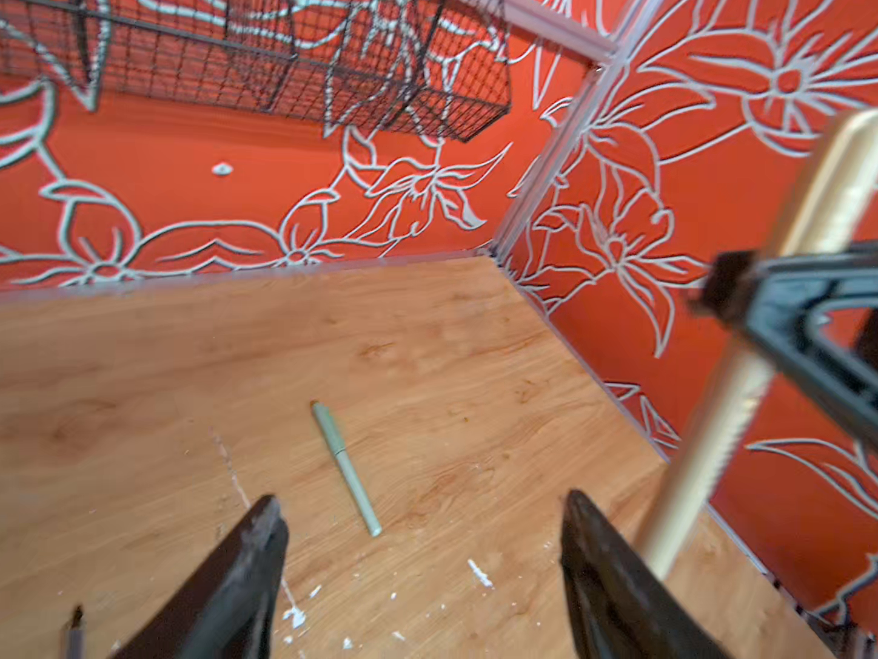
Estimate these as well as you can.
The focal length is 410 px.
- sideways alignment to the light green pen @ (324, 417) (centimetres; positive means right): -9.6
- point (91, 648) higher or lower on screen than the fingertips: lower
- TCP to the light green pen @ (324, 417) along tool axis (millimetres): 273
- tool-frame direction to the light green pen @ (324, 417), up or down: down
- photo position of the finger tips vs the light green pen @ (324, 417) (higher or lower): lower
